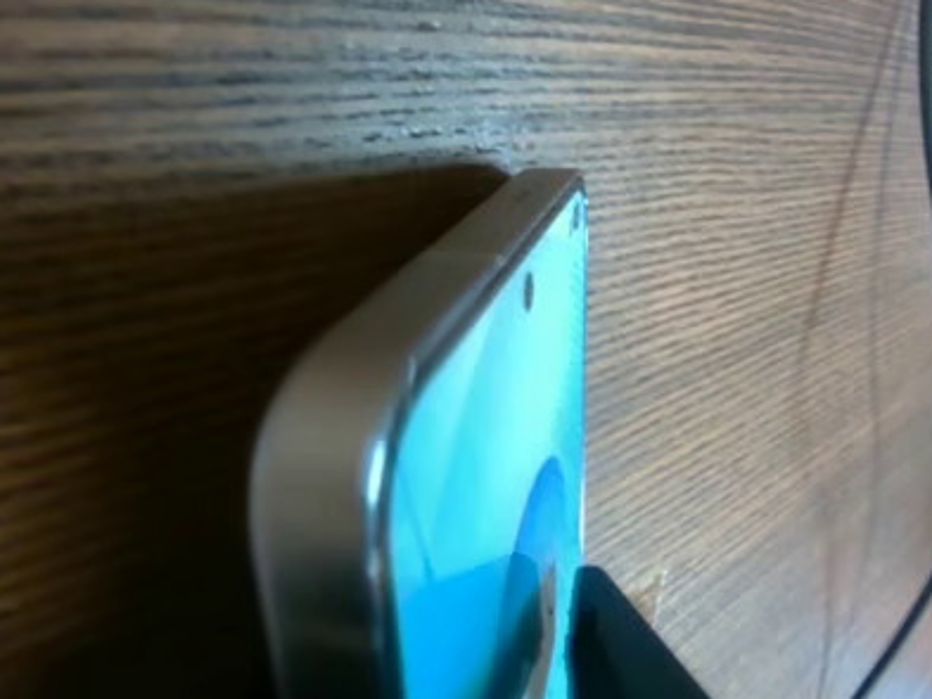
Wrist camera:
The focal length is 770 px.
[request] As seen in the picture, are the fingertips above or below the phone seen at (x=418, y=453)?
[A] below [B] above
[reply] A
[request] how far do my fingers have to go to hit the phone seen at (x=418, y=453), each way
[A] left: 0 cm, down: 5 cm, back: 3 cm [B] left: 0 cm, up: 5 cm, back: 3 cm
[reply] B
